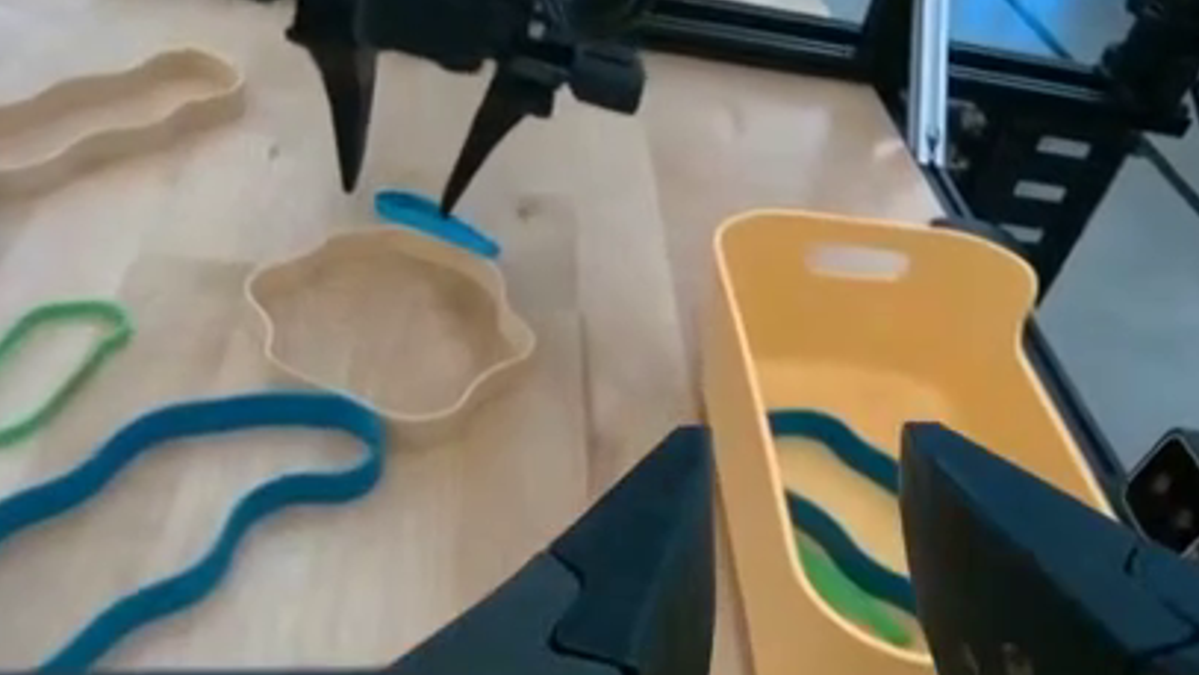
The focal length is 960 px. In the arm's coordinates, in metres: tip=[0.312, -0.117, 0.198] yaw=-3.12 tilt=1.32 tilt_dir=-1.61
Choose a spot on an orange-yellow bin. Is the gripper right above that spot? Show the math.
Orange-yellow bin: at (864, 316)
Spot straight below the gripper: below the image
Error right in the image ≈ 0.099 m
Error up in the image ≈ 0.262 m
Image right, in the arm's axes = (cos(yaw), sin(yaw)) = (cos(-3.12), sin(-3.12)) = (-1.000, -0.022)
Image up, in the arm's axes = (-sin(yaw), cos(yaw)) = (0.022, -1.000)
Move = error right · image right + error up · image up = 0.099 · (-1.000, -0.022) + 0.262 · (0.022, -1.000) = (-0.093, -0.264) m
Goal = tip + move = (0.312, -0.117) + (-0.093, -0.264) = (0.219, -0.381) m
Length of the move = √((-0.093)² + (-0.264)²) = 0.280 m
Lined up (within 0.02 m)? 0.280 ≥ 0.02, so no
